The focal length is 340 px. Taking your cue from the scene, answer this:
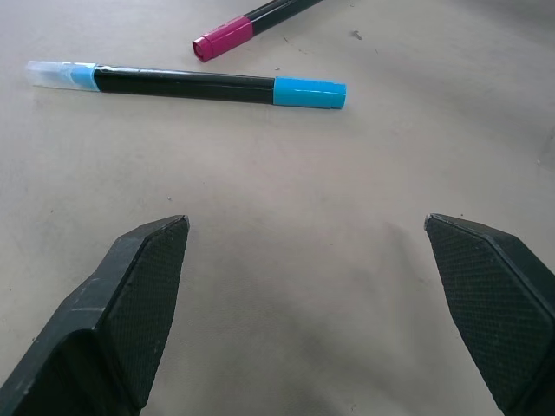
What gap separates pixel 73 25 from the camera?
170mm

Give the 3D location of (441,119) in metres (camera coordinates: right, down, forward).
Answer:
(0.069, -0.038, 0.143)

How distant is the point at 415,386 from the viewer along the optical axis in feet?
0.293

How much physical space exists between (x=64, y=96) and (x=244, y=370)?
133 mm

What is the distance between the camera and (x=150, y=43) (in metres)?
0.164

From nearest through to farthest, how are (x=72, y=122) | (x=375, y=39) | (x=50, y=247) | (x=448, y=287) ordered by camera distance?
(x=448, y=287) < (x=50, y=247) < (x=72, y=122) < (x=375, y=39)

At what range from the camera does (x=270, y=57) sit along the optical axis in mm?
162

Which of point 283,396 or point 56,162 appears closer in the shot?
point 283,396

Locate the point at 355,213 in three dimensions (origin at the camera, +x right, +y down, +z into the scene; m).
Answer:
(0.027, 0.002, 0.118)

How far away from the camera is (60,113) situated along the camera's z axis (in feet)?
0.454

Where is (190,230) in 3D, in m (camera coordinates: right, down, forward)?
(-0.029, 0.007, 0.113)

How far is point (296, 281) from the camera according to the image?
0.106 m

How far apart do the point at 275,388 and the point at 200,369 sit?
0.067 feet

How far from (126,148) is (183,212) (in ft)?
0.124

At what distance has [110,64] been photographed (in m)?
0.154

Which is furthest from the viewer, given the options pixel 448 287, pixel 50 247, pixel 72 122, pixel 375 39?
pixel 375 39

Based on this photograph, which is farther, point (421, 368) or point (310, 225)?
point (310, 225)

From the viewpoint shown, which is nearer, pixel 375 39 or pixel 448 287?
pixel 448 287

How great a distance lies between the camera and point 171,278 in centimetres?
8.9

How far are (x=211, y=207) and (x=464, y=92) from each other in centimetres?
12.4

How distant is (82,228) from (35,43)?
0.111 m

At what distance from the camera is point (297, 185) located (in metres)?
0.125

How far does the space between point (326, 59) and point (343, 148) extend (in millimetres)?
55
